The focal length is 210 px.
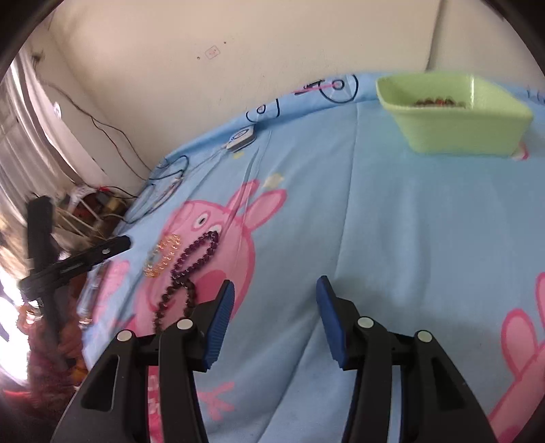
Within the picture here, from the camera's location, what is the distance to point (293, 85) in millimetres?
327

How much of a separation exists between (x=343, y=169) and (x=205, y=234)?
0.166 m

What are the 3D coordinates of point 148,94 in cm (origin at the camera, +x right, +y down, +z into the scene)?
(-35.5, -38.8, 41.1)

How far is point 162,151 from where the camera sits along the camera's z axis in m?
0.600

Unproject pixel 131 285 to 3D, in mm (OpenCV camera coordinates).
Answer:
(-215, 79, 253)

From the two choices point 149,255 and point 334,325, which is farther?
point 149,255

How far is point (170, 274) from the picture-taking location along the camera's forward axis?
0.219m

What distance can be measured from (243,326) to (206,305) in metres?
0.055

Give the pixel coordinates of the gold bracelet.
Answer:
(162, 254)

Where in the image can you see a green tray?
[456, 112]

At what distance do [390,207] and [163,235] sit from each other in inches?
11.95

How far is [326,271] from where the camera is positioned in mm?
133

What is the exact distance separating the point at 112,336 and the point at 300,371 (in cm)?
27.5

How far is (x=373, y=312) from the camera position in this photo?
10.2 centimetres

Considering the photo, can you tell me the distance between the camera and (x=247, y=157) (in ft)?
1.056

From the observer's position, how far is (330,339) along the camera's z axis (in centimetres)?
8.4

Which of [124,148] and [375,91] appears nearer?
[375,91]

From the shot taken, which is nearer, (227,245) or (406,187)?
(406,187)

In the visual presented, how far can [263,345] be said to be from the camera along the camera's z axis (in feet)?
0.392
